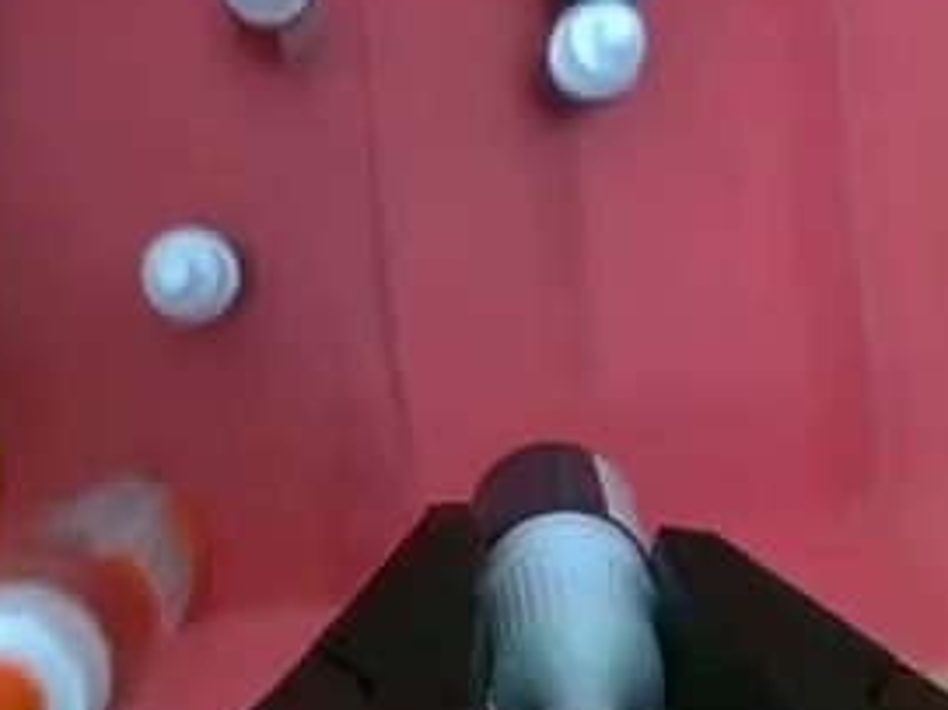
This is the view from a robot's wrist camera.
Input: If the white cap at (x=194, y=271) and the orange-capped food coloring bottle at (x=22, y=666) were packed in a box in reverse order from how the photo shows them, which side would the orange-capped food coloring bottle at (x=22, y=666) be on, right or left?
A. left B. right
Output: B
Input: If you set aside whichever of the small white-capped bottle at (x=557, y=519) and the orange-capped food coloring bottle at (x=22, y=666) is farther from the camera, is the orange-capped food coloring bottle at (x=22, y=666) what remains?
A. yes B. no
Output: B
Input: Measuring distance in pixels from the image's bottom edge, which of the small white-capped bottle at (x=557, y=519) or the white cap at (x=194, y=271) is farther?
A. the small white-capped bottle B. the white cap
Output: B
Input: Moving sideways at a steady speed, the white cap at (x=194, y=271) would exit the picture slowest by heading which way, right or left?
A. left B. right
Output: B
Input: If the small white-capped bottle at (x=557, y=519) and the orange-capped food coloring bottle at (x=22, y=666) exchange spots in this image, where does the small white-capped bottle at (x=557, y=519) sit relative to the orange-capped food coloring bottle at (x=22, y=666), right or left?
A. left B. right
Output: A
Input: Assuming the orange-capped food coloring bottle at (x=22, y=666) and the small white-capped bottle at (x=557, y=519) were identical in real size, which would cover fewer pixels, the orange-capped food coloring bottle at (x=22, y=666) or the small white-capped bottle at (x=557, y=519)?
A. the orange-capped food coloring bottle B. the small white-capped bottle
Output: A
